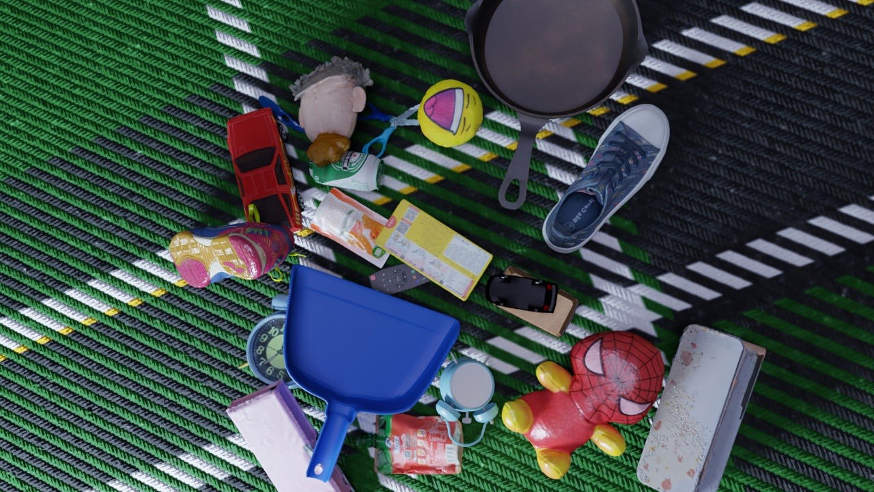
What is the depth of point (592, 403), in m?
0.77
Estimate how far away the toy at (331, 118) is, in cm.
87.9
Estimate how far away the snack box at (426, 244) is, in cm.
87.7
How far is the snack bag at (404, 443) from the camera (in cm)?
88.3
